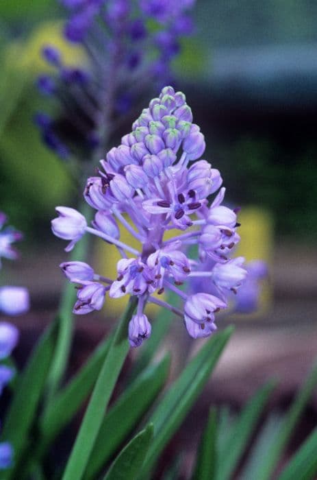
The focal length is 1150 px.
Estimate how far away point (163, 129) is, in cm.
35.2
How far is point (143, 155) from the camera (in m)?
0.350
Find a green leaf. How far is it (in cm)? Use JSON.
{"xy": [183, 396], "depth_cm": 43.7}
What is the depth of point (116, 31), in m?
0.628
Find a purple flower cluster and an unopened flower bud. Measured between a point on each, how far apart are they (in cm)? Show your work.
Purple flower cluster: pixel (153, 210), depth ~ 35.0 cm
Unopened flower bud: pixel (68, 225), depth ~ 35.9 cm
Gap in the image plane ~ 2.7 cm
Depth gap = 35.9 - 35.0 = 0.9 cm
Straight-line distance = sqrt(gap in the image plane**2 + depth gap**2) = sqrt(2.7**2 + 0.9**2) = 2.8 cm
